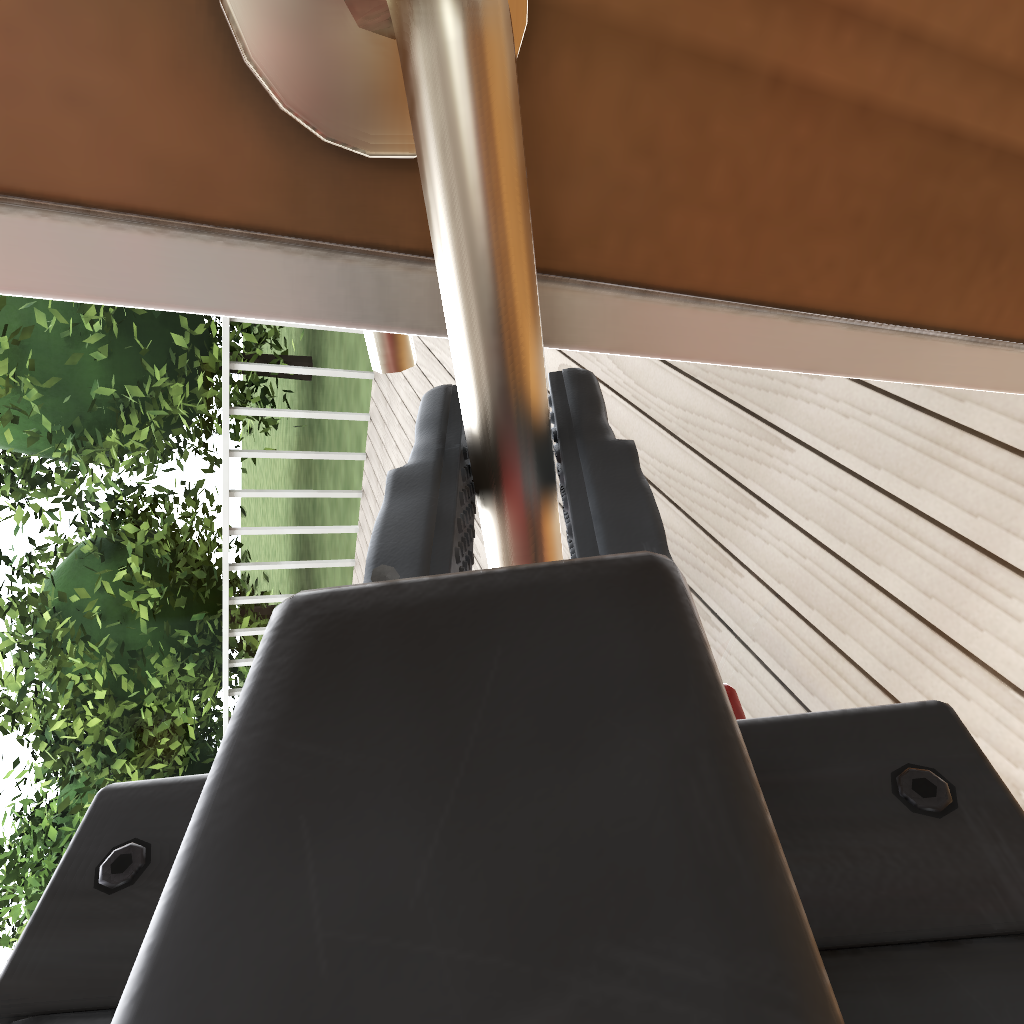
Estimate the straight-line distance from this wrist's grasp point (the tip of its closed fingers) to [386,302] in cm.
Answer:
3.9

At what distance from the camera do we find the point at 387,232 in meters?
0.160

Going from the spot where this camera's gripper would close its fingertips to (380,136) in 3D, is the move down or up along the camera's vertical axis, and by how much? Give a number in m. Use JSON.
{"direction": "up", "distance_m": 0.052}

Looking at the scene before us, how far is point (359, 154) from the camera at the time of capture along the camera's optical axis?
0.491 ft

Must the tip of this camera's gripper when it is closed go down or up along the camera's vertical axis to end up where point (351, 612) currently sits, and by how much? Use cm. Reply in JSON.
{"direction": "down", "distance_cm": 3.2}

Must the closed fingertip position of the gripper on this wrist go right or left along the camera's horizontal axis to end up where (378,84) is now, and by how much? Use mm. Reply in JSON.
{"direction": "left", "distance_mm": 27}

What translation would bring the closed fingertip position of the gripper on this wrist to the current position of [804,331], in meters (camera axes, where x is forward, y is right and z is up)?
(0.045, 0.090, 0.031)

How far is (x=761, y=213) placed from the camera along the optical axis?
191 mm

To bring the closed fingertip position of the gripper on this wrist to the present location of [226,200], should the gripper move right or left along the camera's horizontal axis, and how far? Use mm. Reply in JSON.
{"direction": "left", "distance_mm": 60}

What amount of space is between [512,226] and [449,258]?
1.2 centimetres

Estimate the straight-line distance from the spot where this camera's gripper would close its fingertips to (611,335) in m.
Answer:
0.042

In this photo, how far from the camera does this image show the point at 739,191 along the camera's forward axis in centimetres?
18.6

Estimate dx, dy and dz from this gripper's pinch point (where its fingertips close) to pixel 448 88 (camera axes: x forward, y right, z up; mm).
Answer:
(-69, -9, 35)

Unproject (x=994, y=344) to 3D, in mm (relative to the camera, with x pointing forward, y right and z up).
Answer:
(248, 174, 60)

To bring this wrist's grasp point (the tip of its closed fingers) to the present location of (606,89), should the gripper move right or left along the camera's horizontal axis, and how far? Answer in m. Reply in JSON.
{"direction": "right", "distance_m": 0.022}

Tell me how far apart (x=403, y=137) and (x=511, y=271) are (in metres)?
0.054

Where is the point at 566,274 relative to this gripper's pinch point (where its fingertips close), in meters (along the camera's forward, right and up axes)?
(0.014, 0.014, 0.037)

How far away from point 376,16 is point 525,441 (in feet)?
0.250

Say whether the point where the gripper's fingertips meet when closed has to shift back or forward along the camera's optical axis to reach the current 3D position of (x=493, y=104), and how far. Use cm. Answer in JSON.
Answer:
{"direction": "back", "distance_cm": 6.7}

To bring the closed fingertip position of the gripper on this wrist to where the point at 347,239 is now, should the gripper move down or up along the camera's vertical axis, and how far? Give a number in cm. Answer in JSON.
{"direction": "up", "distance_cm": 3.7}
